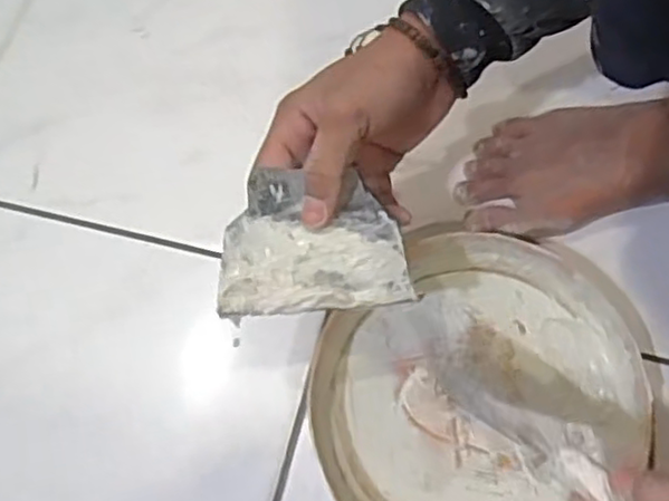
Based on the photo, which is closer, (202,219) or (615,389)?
(615,389)

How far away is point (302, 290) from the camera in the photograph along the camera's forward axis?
416 millimetres

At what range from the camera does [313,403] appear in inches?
19.18

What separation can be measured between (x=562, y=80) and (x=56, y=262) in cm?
39.4

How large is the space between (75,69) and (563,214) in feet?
1.236

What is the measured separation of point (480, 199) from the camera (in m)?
0.530

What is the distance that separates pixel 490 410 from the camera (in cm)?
48.7

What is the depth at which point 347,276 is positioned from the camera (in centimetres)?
41.7

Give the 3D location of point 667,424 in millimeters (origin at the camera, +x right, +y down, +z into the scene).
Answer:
(214, 112, 481)

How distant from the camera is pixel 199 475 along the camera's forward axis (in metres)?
0.491

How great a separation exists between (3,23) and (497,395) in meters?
0.485

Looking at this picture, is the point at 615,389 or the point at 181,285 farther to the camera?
the point at 181,285

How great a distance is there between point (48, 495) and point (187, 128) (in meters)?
0.262

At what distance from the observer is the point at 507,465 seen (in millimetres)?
477

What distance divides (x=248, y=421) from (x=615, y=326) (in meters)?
0.241

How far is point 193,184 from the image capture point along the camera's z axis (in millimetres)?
560

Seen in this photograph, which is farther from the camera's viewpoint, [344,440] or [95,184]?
[95,184]

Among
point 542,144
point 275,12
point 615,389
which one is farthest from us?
point 275,12

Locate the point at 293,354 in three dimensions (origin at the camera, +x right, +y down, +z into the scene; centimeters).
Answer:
(-2.6, 6.7, 50.9)

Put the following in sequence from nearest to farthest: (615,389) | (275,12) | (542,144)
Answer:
(615,389)
(542,144)
(275,12)

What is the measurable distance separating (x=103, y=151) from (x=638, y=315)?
39.7 cm

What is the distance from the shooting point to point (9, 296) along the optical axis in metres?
0.533

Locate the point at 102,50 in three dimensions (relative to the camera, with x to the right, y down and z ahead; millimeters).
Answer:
(-176, -154, 591)
